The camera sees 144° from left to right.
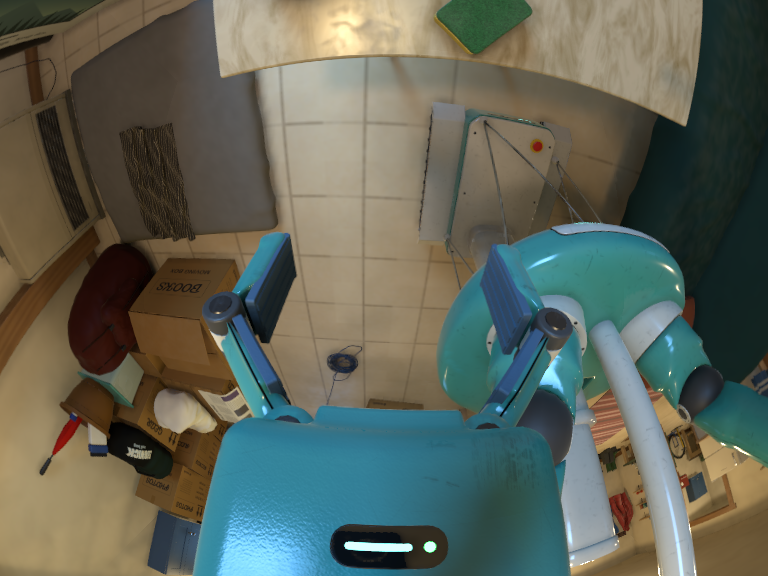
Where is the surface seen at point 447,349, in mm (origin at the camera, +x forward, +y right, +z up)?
(494, 106, -102)

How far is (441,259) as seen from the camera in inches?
54.42

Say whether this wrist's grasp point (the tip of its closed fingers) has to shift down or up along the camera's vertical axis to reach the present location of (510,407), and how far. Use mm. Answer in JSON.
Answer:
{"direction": "down", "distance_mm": 45}

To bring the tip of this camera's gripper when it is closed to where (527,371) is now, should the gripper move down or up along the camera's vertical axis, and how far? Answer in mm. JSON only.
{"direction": "down", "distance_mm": 36}

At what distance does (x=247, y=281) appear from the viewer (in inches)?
4.05

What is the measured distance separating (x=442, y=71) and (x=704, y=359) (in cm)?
107.8

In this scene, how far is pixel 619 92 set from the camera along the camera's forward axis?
10.51 inches

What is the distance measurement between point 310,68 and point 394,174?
1.689 ft

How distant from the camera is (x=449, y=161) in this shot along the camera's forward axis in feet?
3.035

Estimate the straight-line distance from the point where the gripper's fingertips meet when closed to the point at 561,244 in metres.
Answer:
0.332

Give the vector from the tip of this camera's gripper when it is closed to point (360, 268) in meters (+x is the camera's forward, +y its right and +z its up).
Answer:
(1.295, -0.113, 0.080)

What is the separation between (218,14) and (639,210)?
1.127 metres

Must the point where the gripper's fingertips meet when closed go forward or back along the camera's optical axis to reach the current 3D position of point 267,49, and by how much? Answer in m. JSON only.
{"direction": "forward", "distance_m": 0.132}

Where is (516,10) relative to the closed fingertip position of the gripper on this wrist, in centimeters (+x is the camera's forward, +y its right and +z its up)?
(7.0, 13.8, 28.3)

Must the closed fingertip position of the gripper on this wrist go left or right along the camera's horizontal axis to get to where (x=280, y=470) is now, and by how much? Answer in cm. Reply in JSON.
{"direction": "left", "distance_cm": 2.1}

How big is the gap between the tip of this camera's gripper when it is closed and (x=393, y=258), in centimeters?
125.8

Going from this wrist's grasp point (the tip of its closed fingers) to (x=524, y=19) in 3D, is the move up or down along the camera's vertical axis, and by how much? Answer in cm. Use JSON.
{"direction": "up", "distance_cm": 27.7}

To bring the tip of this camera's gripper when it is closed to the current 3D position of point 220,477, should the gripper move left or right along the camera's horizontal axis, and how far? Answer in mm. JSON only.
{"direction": "left", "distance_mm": 33}

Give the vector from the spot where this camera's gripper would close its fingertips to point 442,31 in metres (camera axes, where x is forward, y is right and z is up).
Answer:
(0.120, 0.063, 0.279)

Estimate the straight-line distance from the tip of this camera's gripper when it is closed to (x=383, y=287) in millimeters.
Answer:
1370
